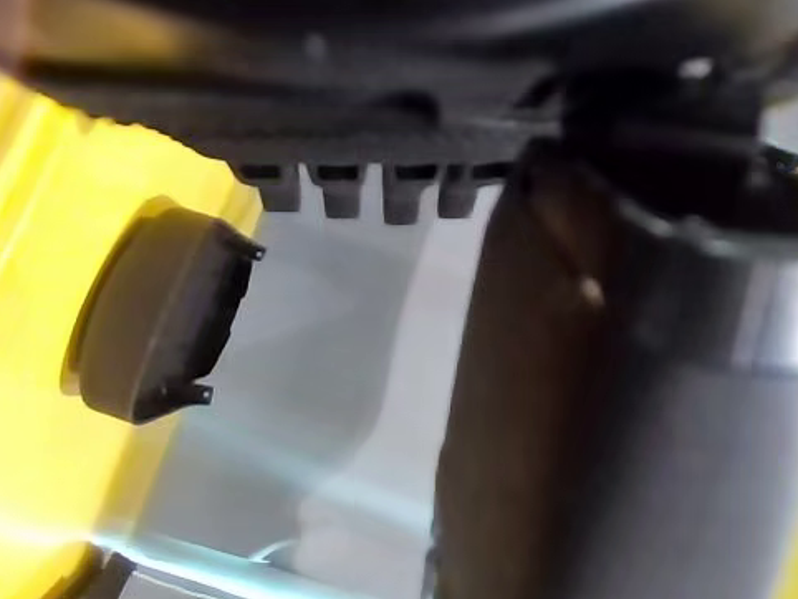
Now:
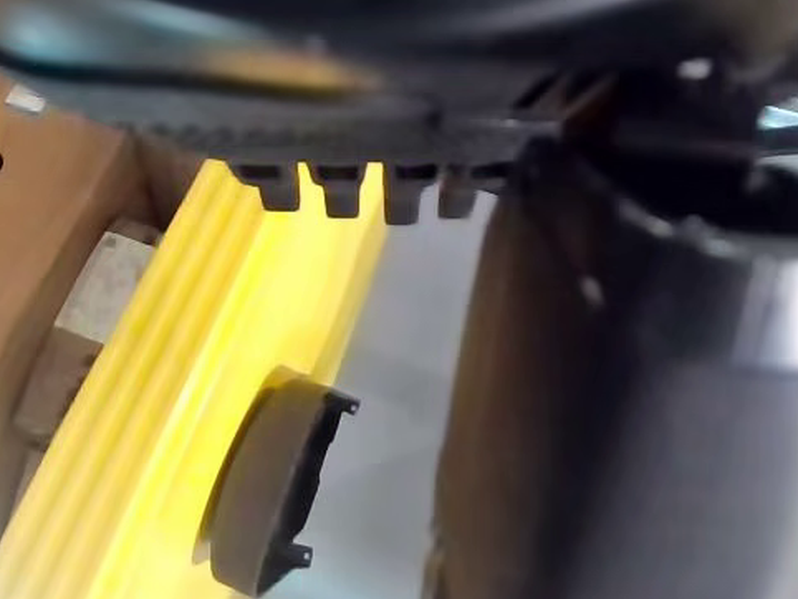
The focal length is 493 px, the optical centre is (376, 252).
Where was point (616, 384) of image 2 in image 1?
on the gripper
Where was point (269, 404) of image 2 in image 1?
[142, 234]
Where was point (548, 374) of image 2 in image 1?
on the gripper
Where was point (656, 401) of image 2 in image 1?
on the gripper
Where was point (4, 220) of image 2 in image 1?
out of view
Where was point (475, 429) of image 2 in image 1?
on the gripper
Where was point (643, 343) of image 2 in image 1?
on the gripper
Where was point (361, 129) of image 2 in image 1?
on the gripper
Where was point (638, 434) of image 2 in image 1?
on the gripper
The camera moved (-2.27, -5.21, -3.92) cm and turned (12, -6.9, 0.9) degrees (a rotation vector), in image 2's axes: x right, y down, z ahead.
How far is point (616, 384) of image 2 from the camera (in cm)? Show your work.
In image 1: it moves with the camera, so can't triangulate
Depth by eye: about 4.5 cm
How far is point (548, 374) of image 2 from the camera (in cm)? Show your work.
In image 1: it moves with the camera, so can't triangulate
Depth by eye: about 5.0 cm
